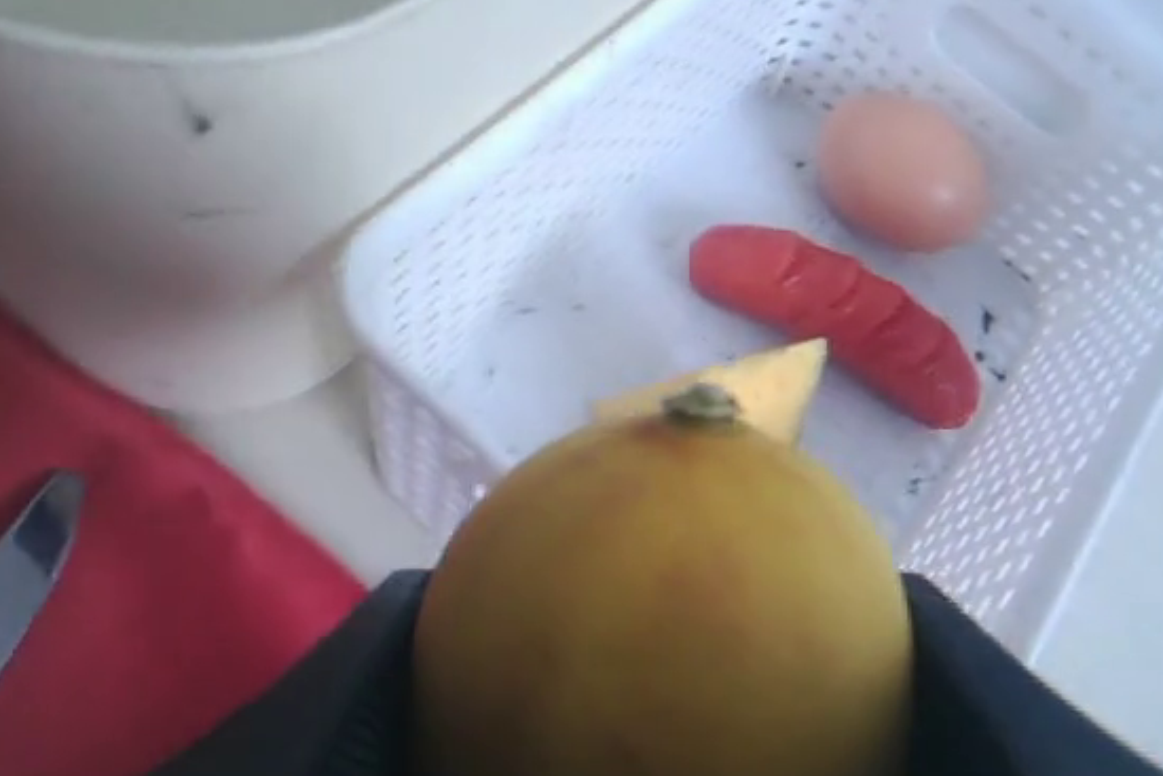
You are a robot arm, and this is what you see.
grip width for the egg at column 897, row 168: 5.1 cm
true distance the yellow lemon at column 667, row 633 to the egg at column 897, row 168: 25.2 cm
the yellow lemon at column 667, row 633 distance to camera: 8.6 cm
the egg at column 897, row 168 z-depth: 31.4 cm
